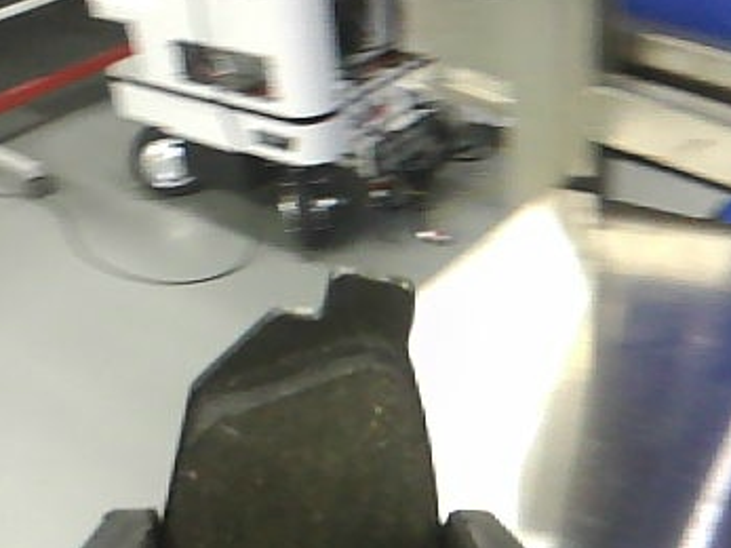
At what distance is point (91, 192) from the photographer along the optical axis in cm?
273.6

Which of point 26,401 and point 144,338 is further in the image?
point 144,338

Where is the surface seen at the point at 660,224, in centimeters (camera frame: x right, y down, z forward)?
(19.9, -3.3, 72.6)

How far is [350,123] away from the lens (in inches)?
87.60

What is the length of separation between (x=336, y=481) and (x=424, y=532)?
0.011 metres

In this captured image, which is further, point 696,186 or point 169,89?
point 169,89

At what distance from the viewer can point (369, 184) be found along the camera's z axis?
2327 millimetres

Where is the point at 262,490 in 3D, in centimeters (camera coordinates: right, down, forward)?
(-1.1, 2.4, 11.3)

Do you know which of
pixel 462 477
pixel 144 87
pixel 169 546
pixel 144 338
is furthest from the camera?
pixel 144 87

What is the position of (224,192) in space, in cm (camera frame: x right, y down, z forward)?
(-35.9, -20.6, 264.1)

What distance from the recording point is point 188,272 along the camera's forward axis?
2.331m

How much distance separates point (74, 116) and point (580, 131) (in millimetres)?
2696

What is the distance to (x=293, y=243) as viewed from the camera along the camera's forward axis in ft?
7.825

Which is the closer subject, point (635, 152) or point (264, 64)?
point (635, 152)

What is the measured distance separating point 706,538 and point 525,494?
8.3cm

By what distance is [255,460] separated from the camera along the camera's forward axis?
0.371 feet

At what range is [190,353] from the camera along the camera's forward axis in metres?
2.052

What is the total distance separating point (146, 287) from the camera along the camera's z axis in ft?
7.506

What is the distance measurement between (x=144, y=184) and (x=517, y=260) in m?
2.056

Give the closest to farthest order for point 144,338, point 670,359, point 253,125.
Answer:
point 670,359 → point 144,338 → point 253,125

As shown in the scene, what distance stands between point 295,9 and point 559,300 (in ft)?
4.993

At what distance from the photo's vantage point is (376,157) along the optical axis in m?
2.293

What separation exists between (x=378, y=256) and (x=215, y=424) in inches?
86.09
